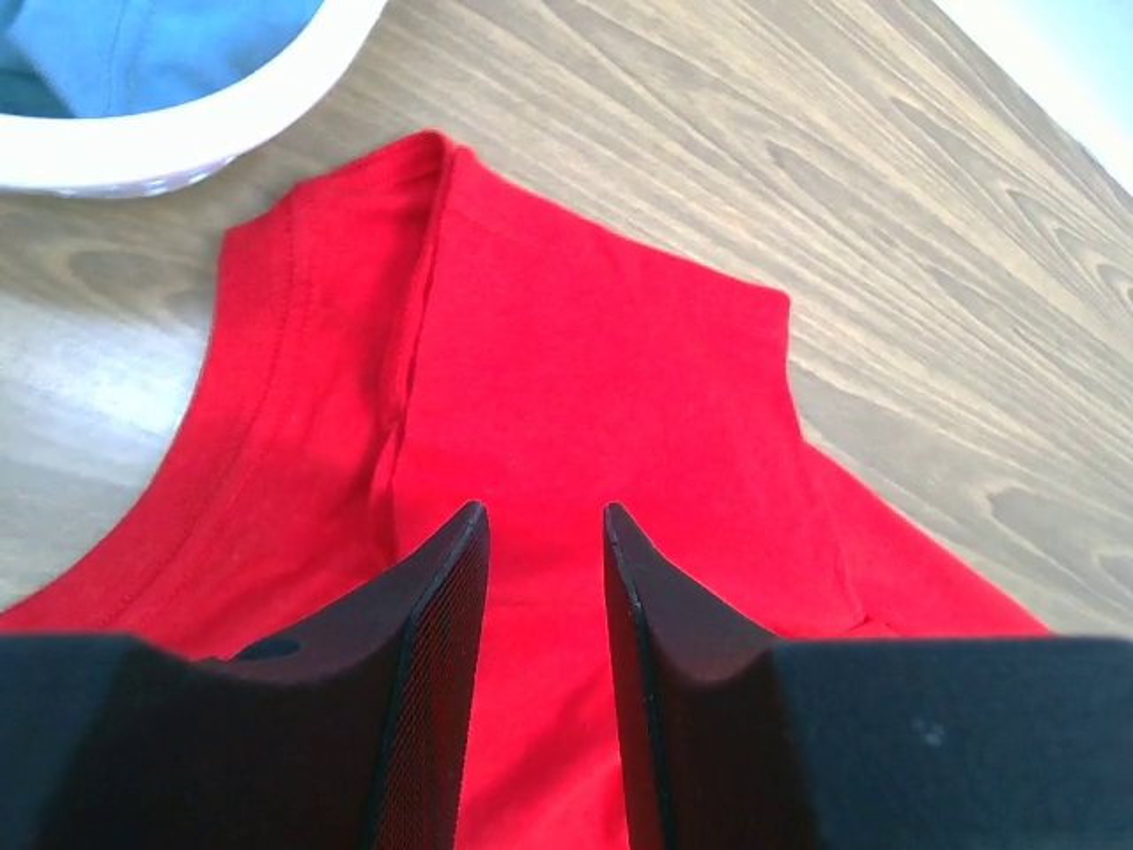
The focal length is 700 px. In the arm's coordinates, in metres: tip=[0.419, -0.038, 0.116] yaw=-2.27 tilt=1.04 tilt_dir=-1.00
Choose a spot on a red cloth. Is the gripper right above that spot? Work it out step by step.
Red cloth: at (434, 340)
Where the gripper would land: (429, 513)
Error right in the image ~ 0.000 m
Error up in the image ~ 0.057 m
Image right, in the arm's axes = (cos(yaw), sin(yaw)) = (cos(-2.27), sin(-2.27)) = (-0.644, -0.765)
Image up, in the arm's axes = (-sin(yaw), cos(yaw)) = (0.765, -0.644)
Move = error right * image right + error up * image up = 0.000 * (-0.644, -0.765) + 0.057 * (0.765, -0.644) = (0.044, -0.037) m
Target = tip + move = (0.419, -0.038) + (0.044, -0.037) = (0.463, -0.075) m
Distance to move = sqrt(0.044**2 + (-0.037)**2) = 0.057 m
Lined up (within 0.02 m)? 0.057 >= 0.02, so no
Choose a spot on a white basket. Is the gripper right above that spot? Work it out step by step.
White basket: at (160, 151)
Where the gripper would land: (429, 513)
Error right in the image ~ -0.075 m
Error up in the image ~ 0.073 m
Image right, in the arm's axes = (cos(yaw), sin(yaw)) = (cos(-2.27), sin(-2.27)) = (-0.644, -0.765)
Image up, in the arm's axes = (-sin(yaw), cos(yaw)) = (0.765, -0.644)
Move = error right * image right + error up * image up = -0.075 * (-0.644, -0.765) + 0.073 * (0.765, -0.644) = (0.104, 0.010) m
Target = tip + move = (0.419, -0.038) + (0.104, 0.010) = (0.523, -0.028) m
Distance to move = sqrt(0.104**2 + 0.010**2) = 0.104 m
Lined up (within 0.02 m)? 0.104 >= 0.02, so no
